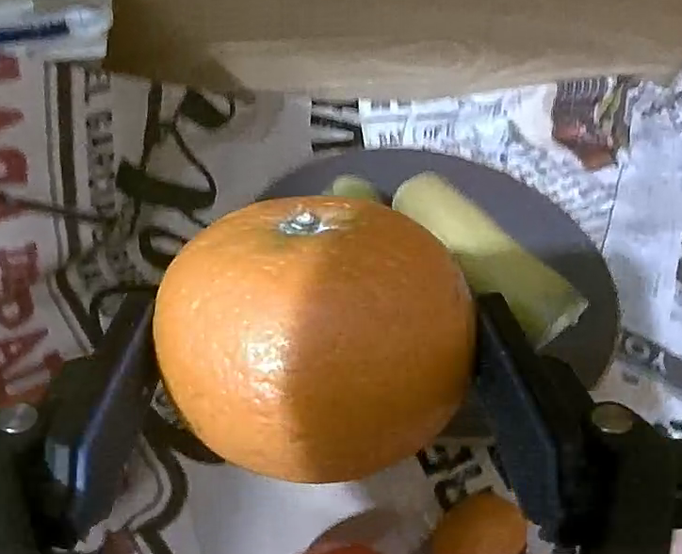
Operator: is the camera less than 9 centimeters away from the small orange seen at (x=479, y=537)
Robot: No.
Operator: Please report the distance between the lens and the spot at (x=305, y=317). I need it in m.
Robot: Looks like 0.092 meters.
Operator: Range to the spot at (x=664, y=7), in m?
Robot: Maybe 0.395 meters.
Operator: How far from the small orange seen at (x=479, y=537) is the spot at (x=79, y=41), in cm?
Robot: Roughly 23.2 centimeters.
